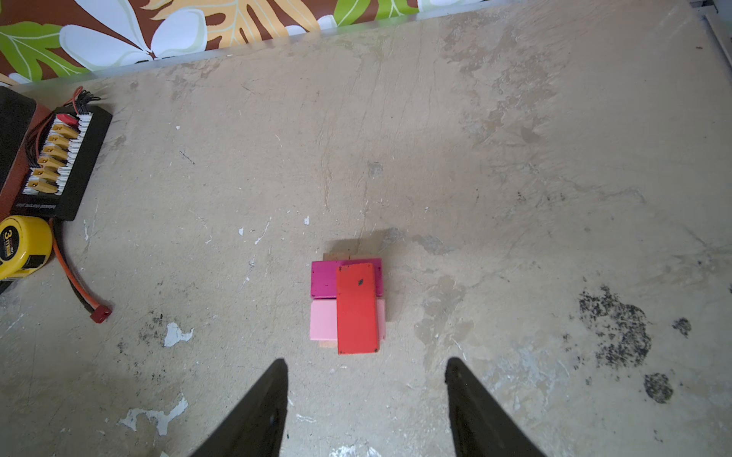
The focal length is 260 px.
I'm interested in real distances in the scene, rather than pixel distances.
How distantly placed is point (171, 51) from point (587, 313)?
583 mm

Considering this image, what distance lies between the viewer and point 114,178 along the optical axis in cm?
31.2

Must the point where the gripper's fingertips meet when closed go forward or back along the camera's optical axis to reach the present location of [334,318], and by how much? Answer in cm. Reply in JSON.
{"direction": "forward", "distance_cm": 11.1}

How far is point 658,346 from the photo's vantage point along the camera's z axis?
0.645 ft

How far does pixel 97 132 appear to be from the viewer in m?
0.324

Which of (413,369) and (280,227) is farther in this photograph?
(280,227)

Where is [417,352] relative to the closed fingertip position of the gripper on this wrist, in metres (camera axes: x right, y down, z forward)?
(0.045, 0.049, 0.124)

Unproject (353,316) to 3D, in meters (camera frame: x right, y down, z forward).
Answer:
(-0.009, 0.062, 0.191)

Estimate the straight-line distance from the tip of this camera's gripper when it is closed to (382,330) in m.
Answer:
0.108

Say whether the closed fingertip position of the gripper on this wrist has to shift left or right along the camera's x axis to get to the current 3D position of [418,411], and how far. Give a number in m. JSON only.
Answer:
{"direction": "right", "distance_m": 0.044}

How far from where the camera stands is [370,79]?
0.298 m

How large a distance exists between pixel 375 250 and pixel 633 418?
0.225 m

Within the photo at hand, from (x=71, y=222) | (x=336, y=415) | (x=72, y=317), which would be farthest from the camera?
(x=71, y=222)

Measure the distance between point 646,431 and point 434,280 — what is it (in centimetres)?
17.5

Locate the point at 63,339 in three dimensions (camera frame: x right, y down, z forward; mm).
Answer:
(-313, 109, 266)

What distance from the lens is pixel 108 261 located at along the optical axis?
0.283 meters

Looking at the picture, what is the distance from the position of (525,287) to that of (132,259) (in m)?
0.394

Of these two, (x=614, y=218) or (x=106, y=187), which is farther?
(x=106, y=187)

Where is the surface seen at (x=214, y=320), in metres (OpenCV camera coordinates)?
(-0.146, 0.085, 0.249)

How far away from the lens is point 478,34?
0.294 meters

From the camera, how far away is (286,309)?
243 mm

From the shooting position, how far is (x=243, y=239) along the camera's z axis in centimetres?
26.8

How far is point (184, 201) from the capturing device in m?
0.289

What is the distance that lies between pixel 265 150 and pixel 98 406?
0.284 metres

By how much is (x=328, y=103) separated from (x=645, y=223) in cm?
32.1

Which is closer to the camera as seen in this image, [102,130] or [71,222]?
[71,222]

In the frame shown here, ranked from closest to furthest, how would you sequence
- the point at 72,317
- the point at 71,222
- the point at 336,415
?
the point at 336,415 < the point at 72,317 < the point at 71,222
